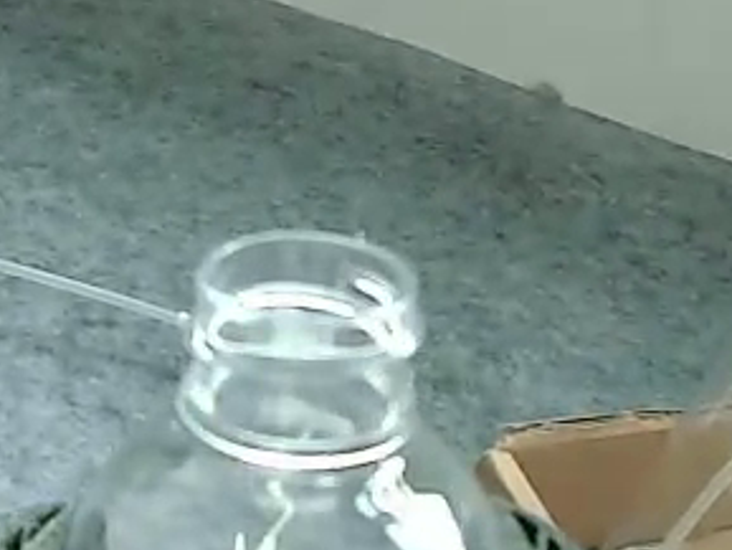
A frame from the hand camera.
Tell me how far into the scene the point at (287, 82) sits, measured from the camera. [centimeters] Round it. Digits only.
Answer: 40
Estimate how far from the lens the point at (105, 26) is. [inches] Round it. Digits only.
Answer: 16
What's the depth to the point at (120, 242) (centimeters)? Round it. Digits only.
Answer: 31
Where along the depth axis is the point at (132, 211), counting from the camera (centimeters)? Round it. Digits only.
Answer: 32
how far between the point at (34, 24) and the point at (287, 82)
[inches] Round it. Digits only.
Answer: 4
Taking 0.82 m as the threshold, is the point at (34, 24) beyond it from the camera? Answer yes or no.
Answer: No.
